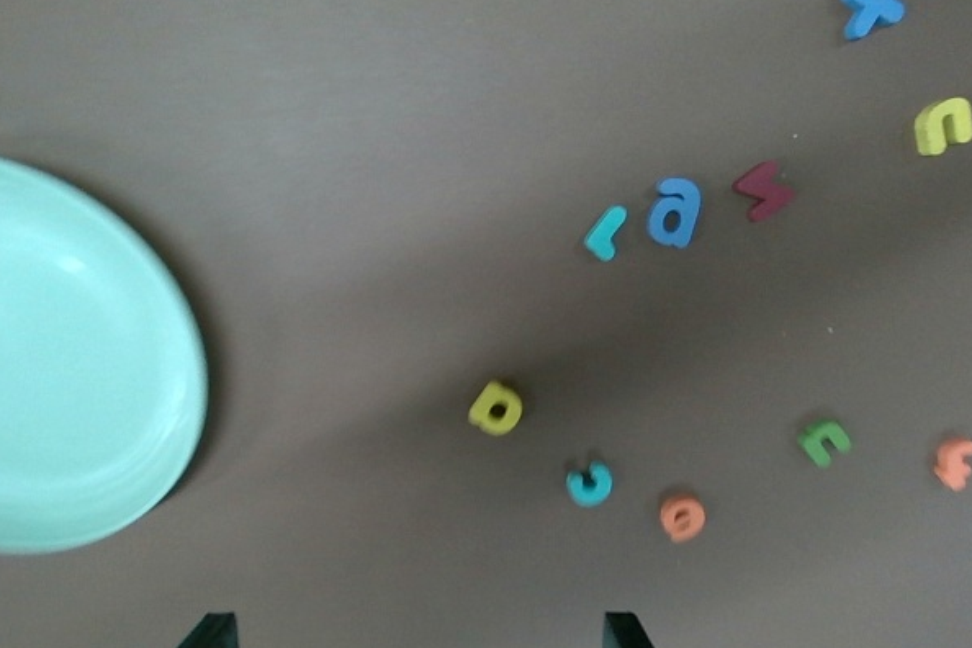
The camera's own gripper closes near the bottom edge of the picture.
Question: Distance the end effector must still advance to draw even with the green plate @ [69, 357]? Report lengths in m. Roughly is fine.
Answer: Approximately 0.16 m

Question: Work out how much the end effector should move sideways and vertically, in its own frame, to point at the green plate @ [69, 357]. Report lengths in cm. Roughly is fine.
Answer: Left: 19 cm, up: 6 cm

